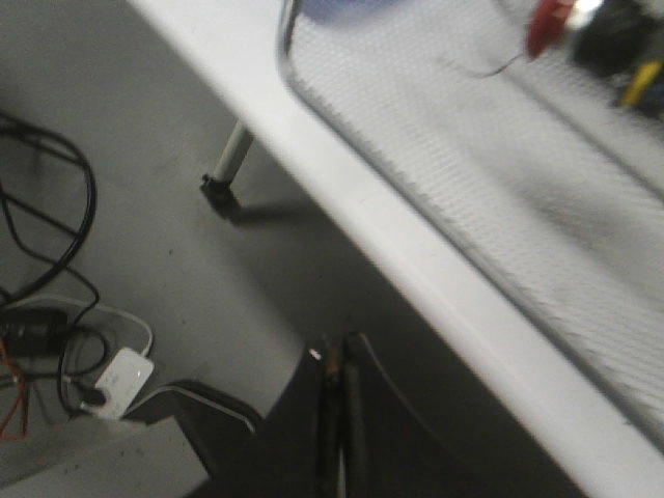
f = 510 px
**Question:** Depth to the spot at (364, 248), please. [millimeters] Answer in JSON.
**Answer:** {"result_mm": 265}

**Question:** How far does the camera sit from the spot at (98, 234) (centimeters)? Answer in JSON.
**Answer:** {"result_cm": 107.9}

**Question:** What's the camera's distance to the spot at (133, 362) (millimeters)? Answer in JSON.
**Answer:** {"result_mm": 954}

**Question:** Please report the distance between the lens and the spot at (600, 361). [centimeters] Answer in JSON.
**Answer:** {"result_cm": 22.9}

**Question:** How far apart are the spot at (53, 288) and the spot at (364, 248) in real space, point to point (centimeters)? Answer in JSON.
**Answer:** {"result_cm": 96.8}

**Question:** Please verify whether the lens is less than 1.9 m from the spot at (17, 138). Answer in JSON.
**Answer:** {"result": true}

